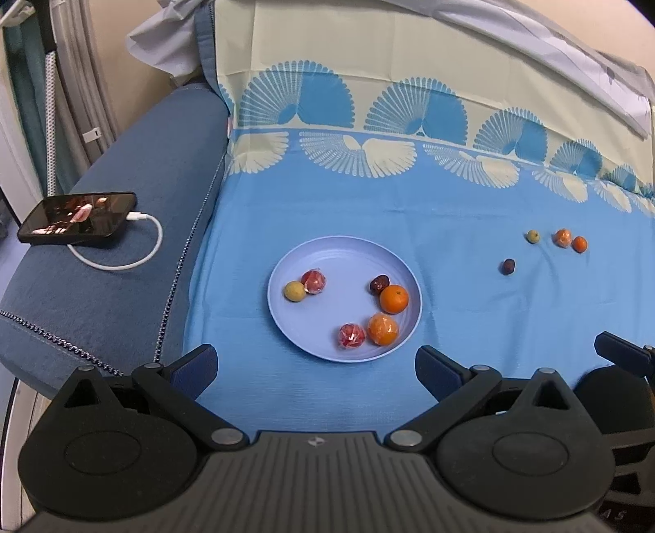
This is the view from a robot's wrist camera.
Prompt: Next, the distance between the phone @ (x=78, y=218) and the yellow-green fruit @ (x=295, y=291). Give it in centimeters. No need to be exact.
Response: 28

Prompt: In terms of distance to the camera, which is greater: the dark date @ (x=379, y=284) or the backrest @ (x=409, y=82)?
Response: backrest

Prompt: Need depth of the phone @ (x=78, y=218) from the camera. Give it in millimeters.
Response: 252

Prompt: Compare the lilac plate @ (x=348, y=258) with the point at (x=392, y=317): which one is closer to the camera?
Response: point at (x=392, y=317)

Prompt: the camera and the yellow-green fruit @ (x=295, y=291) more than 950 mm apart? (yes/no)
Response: No

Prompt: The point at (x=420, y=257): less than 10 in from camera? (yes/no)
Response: No

